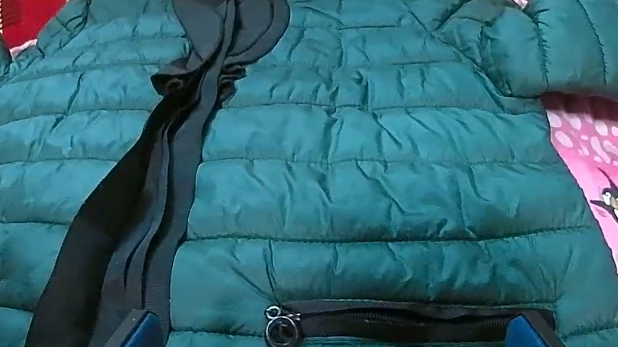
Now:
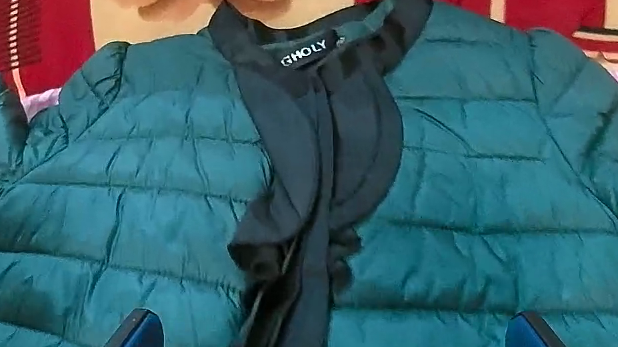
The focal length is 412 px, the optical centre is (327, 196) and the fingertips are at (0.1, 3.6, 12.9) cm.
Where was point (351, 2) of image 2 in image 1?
out of view
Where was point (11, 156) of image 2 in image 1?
[0, 67]
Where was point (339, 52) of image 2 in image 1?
out of view
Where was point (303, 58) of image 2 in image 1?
out of view
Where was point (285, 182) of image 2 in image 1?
[198, 50]
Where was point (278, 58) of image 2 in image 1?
out of view
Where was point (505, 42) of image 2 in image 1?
out of view
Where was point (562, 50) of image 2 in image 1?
out of view
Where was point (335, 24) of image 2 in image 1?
out of view
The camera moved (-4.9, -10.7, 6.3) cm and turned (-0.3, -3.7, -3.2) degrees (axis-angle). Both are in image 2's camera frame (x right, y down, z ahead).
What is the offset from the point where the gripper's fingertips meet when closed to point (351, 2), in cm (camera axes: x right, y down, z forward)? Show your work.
Match in image 1: out of view, so can't triangulate
Estimated depth ≈ 31.1 cm
Right of the camera ≈ 2.0 cm
Down from the camera ≈ -15.9 cm
Offset = (right, down, depth) - fingertips = (2.0, -15.9, 31.1) - (0.1, 3.6, 12.9) = (1.9, -19.5, 18.2) cm
Between the fingers? no
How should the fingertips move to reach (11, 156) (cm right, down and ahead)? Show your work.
Match in image 1: (0, 67)
Lens distortion: too large to triangulate
Estimated depth ≈ 23.3 cm
Right of the camera ≈ -22.8 cm
Down from the camera ≈ -3.0 cm
Offset = (right, down, depth) - fingertips = (-22.8, -3.0, 23.3) - (0.1, 3.6, 12.9) = (-22.9, -6.6, 10.4) cm
Between the fingers? no
